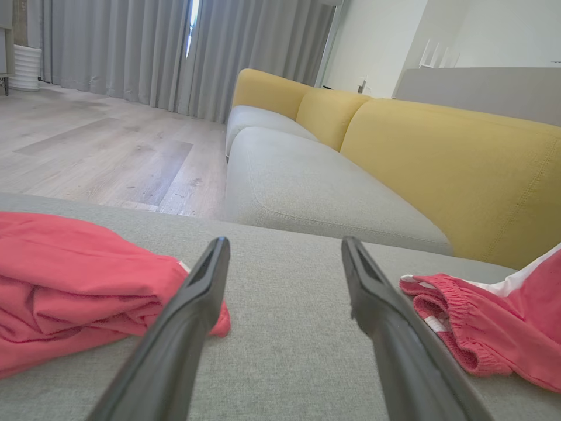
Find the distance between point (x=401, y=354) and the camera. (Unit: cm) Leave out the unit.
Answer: 6.2
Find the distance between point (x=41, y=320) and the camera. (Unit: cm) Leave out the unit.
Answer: 15.7
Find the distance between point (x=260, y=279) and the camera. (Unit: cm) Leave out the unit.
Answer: 29.2
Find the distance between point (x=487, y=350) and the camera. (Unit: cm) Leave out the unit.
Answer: 23.4
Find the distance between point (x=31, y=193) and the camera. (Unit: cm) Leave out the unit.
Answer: 102.5
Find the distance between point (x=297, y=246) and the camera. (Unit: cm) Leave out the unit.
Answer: 39.4
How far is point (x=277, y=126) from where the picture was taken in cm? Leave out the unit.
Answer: 179.5
